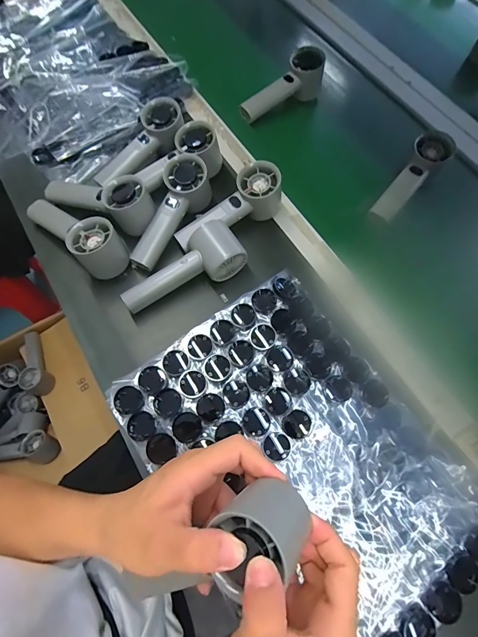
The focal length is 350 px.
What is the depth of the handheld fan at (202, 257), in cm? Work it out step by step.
Endpoints: (132, 314), (235, 236)
Real size: about 16.1 cm
Apparent size = sqrt((235 - 132)^2 + (314 - 236)^2) = 129 px
Depth = focal length * real size / apparent size = 350 * 16.1 / 129 = 43.7 cm
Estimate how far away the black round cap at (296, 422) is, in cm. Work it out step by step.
Endpoints: (296, 409), (296, 439)
Real size: about 3.2 cm
Apparent size = 439 - 409 = 30 px
Depth = focal length * real size / apparent size = 350 * 3.2 / 30 = 37.3 cm
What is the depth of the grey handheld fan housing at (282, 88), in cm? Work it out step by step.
Endpoints: (248, 123), (322, 50)
Real size: about 17.5 cm
Apparent size = sqrt((322 - 248)^2 + (123 - 50)^2) = 104 px
Depth = focal length * real size / apparent size = 350 * 17.5 / 104 = 58.9 cm
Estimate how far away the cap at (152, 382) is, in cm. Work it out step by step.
Endpoints: (152, 365), (152, 395)
Real size: about 3.3 cm
Apparent size = 395 - 365 = 30 px
Depth = focal length * real size / apparent size = 350 * 3.3 / 30 = 38.5 cm
